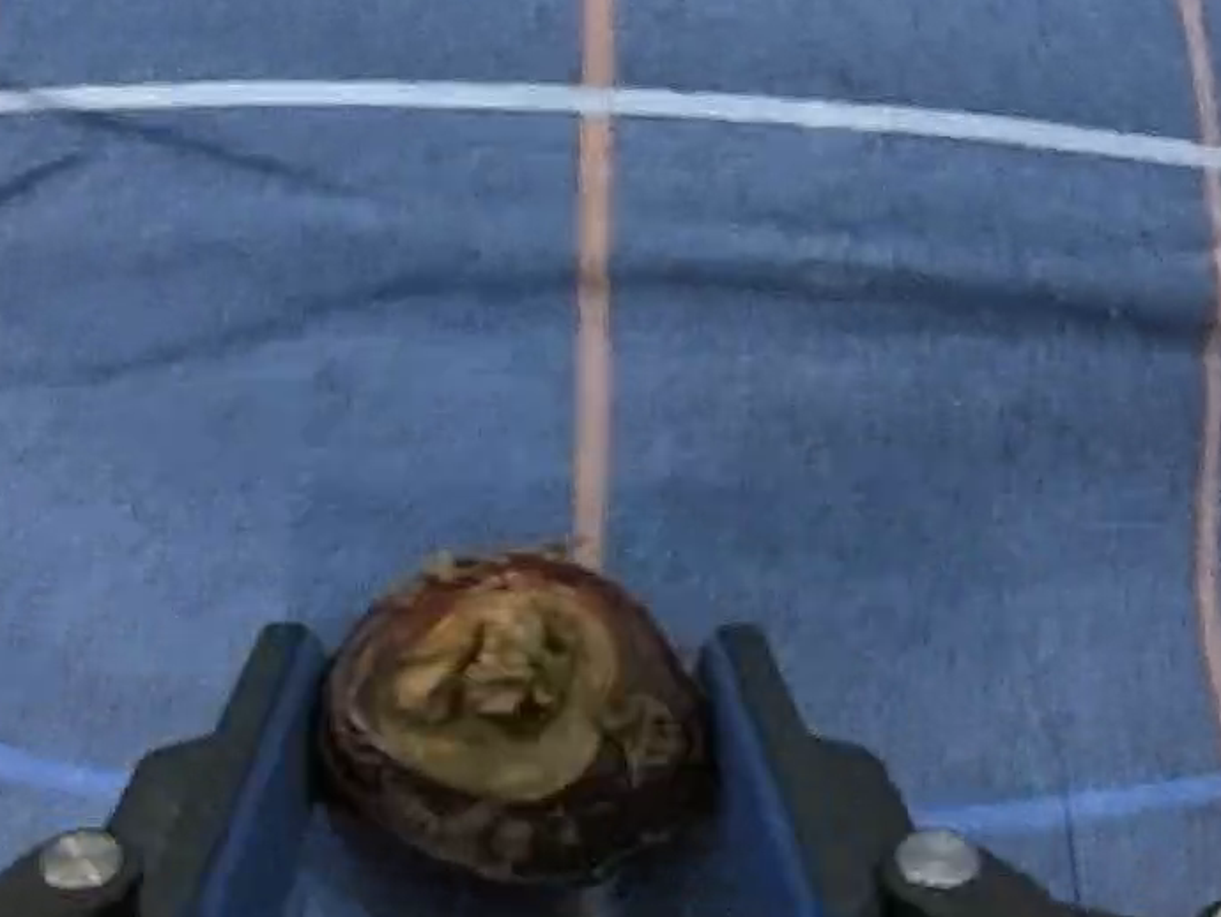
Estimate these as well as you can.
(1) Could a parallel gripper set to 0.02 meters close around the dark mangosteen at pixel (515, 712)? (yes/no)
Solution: No.
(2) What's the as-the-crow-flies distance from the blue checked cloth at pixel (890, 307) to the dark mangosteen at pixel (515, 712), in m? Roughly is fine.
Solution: About 0.07 meters.
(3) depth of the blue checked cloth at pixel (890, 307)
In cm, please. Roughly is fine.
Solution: Roughly 13 centimeters from the viewpoint.
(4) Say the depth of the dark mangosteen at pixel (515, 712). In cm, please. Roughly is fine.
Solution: About 10 centimeters.
